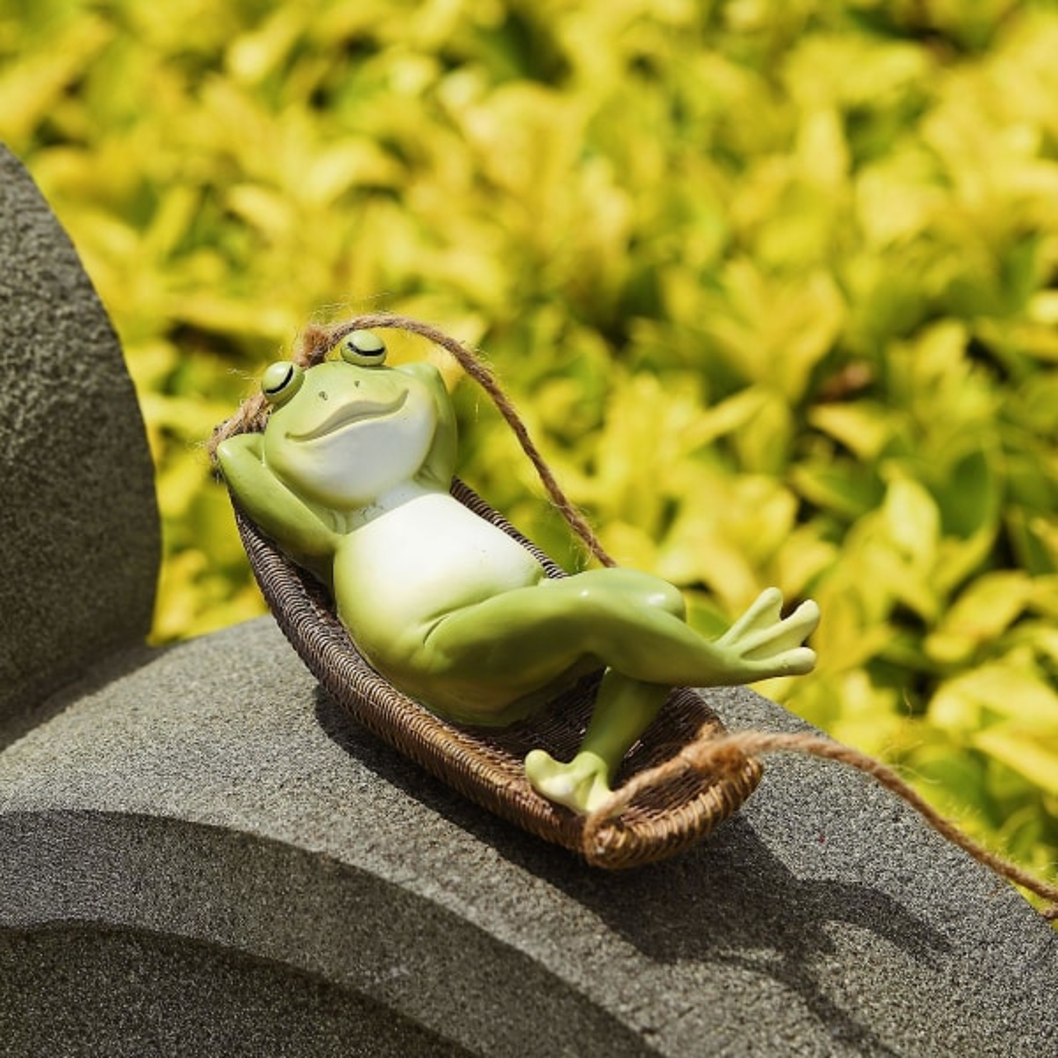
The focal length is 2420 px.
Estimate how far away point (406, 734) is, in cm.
56.3
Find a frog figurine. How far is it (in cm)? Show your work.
Position in the image: (471, 570)
Edge pixels: (233, 438), (662, 702)
Span in the image = sqrt((662 - 233)^2 + (702 - 438)^2) = 504 px
Real span ≈ 11.8 cm
Distance from the camera = focal length * real span / span in the image = 2420 * 11.8 / 504 = 56.7 cm
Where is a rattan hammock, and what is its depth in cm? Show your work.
Position in the image: (510, 745)
Edge pixels: (214, 443), (695, 840)
Span in the image = sqrt((695 - 214)^2 + (840 - 443)^2) = 624 px
Real span ≈ 14.5 cm
Distance from the camera = focal length * real span / span in the image = 2420 * 14.5 / 624 = 56.2 cm
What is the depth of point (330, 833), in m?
0.562
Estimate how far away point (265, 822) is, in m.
0.566
